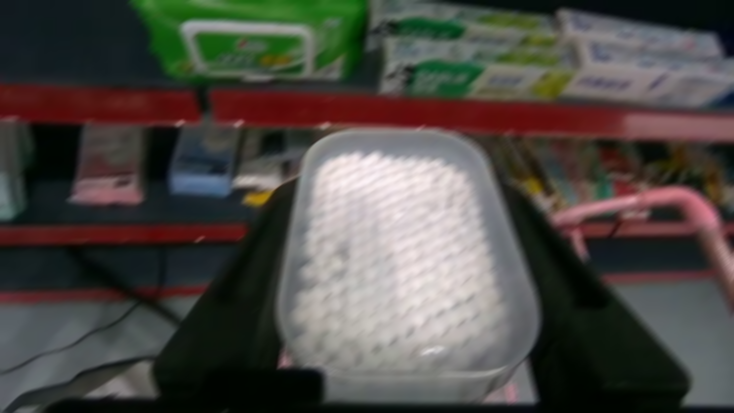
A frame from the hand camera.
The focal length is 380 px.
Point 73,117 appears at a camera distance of 39.2 cm.
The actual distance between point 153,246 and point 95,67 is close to 85.7 cm.
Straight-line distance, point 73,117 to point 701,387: 196.5 cm.
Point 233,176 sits 76.7 cm from the camera.
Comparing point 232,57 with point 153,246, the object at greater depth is point 153,246.
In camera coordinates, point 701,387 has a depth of 136.4 cm.
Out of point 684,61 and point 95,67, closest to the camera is point 95,67.
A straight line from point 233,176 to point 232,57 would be 44.3 cm long.
